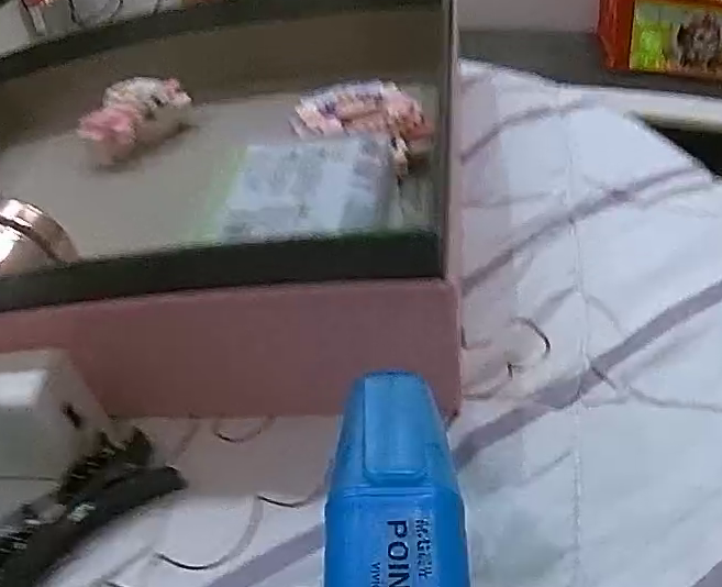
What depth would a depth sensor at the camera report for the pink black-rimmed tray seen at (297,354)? 17 cm
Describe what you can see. A blue highlighter-like object points toward a pink, dark-rimmed tray holding two pink patterned bundles and a pale rectangular item, on a white cloth with grey stripes and thin curved lines, with a white object and a black item at the lower left.
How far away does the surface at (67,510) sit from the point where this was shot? 16 cm
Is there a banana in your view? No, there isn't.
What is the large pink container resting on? A white cloth with grey stripes.
